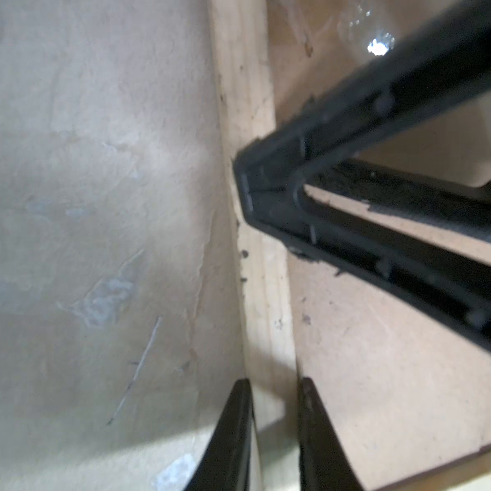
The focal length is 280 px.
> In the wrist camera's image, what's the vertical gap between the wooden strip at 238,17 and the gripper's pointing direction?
10.5 cm up
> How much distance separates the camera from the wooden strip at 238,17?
7.7 cm
